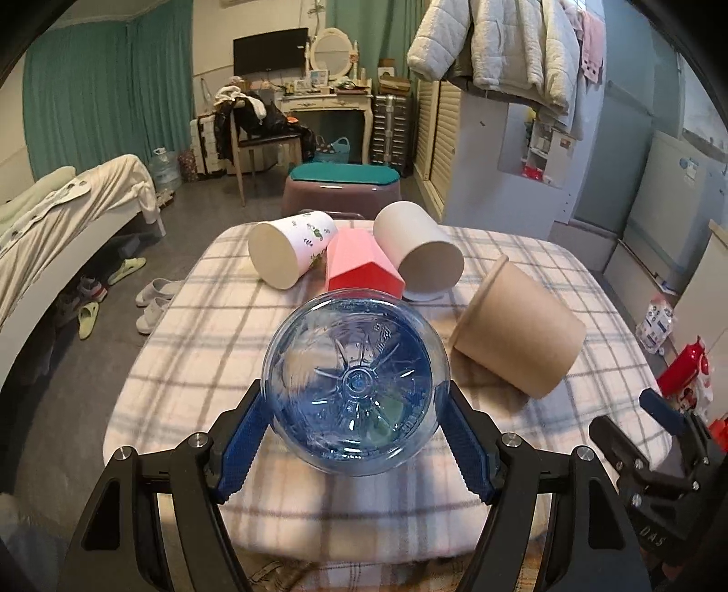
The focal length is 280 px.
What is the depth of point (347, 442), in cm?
9.9
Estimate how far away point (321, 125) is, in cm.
196.6
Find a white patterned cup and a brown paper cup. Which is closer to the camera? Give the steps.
White patterned cup: at (284, 247), depth ≈ 24.8 cm
Brown paper cup: at (514, 327), depth ≈ 16.4 cm
Depths: 16.4 < 24.8
Closer: brown paper cup
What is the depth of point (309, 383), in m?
0.105
